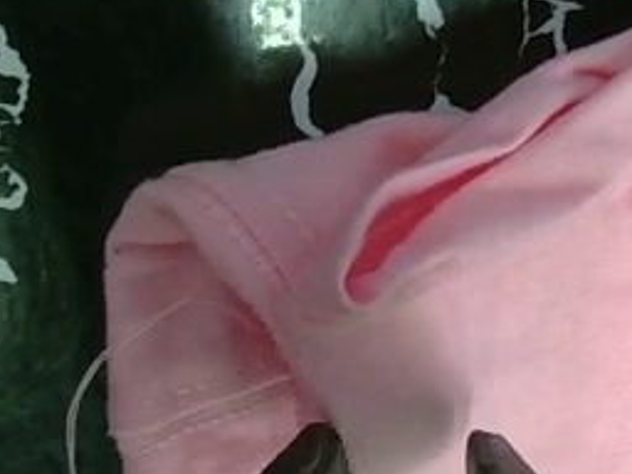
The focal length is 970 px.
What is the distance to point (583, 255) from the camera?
147mm

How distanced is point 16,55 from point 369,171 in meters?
0.049

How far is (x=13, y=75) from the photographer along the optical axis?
136 millimetres

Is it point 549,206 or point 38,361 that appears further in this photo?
point 38,361

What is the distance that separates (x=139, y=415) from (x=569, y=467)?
0.076 metres

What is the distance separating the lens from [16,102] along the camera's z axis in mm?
138

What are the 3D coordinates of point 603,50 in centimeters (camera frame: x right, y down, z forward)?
(4.1, -2.6, 13.5)

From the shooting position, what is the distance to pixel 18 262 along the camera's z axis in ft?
0.482

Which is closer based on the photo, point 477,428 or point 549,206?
point 549,206

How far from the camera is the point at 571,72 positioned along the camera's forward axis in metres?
0.133

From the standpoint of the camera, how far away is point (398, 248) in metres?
0.127

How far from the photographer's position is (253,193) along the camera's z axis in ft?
0.428

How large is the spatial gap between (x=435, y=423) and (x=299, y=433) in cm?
2.2

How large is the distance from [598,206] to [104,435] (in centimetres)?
8.9

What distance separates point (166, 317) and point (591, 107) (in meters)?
0.068

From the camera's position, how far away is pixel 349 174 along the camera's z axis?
132 mm

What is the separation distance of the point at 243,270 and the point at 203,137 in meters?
0.027

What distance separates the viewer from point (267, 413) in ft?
0.503

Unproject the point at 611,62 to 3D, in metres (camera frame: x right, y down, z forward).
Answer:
(0.042, -0.024, 0.135)

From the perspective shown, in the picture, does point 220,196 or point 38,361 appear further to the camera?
point 38,361

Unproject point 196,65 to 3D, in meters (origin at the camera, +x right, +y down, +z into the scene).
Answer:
(-0.016, -0.024, 0.141)
